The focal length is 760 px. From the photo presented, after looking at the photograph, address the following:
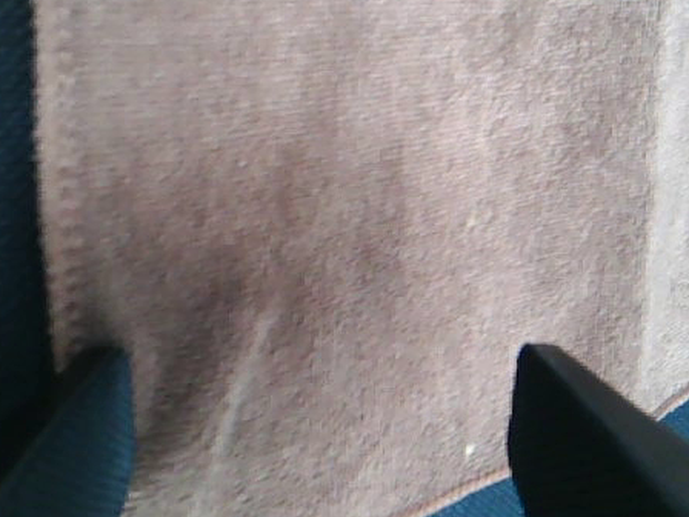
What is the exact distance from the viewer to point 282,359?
13.1 centimetres

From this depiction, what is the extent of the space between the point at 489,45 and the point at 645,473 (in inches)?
3.47

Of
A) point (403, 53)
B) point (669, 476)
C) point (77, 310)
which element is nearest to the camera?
point (669, 476)

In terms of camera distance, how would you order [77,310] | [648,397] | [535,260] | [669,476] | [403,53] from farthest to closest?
[648,397] > [535,260] > [403,53] > [77,310] > [669,476]

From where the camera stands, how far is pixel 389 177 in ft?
0.448

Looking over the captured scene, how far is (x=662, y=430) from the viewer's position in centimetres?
9.5

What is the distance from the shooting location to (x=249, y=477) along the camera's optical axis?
0.433 ft

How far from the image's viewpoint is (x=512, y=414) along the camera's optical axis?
124 mm

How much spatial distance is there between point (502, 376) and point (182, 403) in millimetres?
79

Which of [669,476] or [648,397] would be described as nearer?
[669,476]

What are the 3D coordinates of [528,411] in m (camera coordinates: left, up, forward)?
(-0.027, -0.022, 0.115)

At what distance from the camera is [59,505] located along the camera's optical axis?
92mm

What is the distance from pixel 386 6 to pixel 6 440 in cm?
8.7

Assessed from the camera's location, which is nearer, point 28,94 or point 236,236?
point 28,94

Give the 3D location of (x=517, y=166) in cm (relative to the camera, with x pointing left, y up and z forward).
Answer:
(-3.6, 1.9, 15.9)

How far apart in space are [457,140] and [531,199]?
2.8 cm

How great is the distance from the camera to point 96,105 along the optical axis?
0.328 feet

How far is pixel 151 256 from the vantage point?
110 mm

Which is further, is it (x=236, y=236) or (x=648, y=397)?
(x=648, y=397)

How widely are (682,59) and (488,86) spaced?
0.072 metres

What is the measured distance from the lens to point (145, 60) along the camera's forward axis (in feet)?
0.337

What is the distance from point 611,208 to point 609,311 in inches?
1.06

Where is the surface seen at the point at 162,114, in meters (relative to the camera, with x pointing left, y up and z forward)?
(0.026, 0.020, 0.106)
